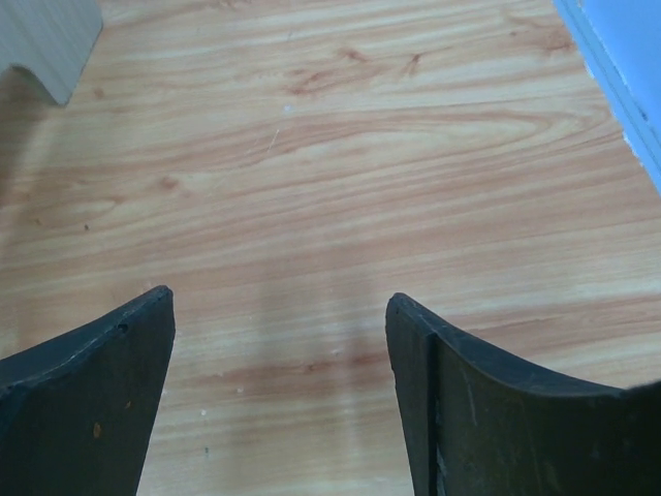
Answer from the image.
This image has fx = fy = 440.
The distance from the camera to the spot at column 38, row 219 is 0.23 m.
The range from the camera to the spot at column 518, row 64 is 0.28 m.
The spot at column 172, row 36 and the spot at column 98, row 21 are 0.05 m apart.
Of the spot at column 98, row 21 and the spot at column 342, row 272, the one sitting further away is the spot at column 98, row 21.
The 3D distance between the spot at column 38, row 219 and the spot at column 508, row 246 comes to 0.25 m.
